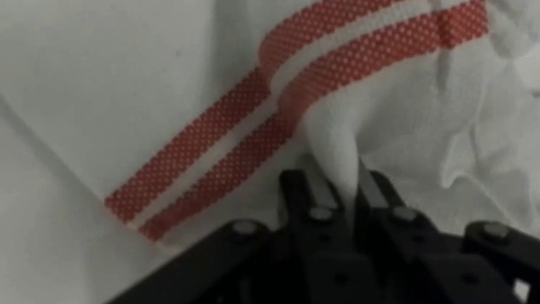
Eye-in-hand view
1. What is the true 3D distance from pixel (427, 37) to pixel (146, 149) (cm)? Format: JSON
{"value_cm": 9.7}
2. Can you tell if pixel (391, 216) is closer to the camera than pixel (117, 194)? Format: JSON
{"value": true}
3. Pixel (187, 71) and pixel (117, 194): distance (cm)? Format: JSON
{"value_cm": 4.9}
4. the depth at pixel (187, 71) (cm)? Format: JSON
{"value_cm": 17.3}
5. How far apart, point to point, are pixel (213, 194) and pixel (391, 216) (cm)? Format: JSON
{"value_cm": 7.2}
